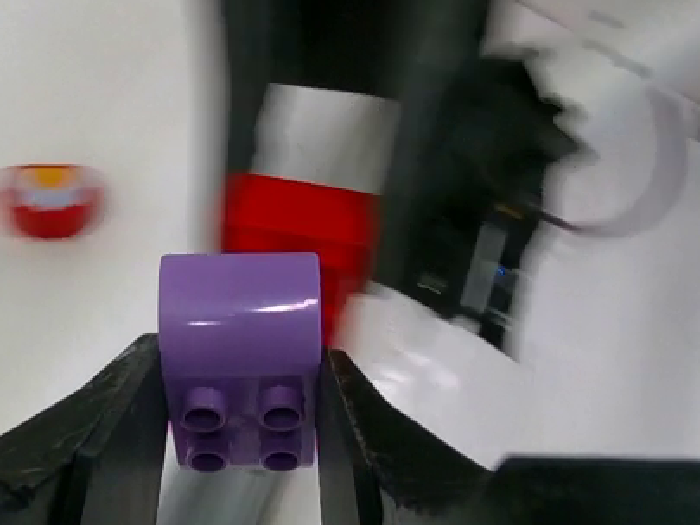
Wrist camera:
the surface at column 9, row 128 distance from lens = 46.4 centimeters
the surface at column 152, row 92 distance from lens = 52.5 centimeters
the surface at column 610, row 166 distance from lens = 69.0 centimeters
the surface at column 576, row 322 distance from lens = 58.5 centimeters
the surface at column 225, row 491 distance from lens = 41.8 centimeters
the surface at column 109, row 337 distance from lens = 42.4 centimeters
